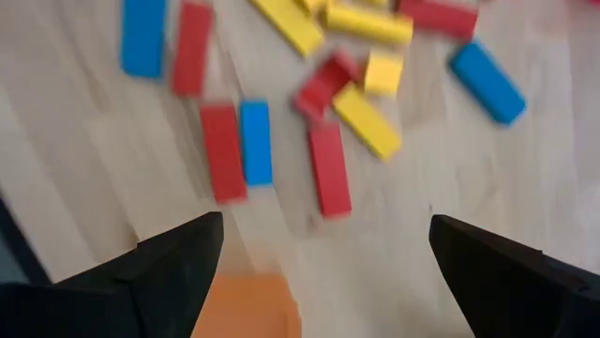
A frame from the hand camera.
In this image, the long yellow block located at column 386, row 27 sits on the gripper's right.
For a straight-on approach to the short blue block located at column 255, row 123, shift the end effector 5 centimeters left and 0 centimeters up.
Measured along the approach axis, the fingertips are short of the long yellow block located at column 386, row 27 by 19 centimeters.
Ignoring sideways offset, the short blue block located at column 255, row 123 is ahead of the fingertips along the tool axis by 17 centimeters.
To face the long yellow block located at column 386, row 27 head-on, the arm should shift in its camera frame up.
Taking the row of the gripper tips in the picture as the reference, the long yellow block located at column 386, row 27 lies above it.
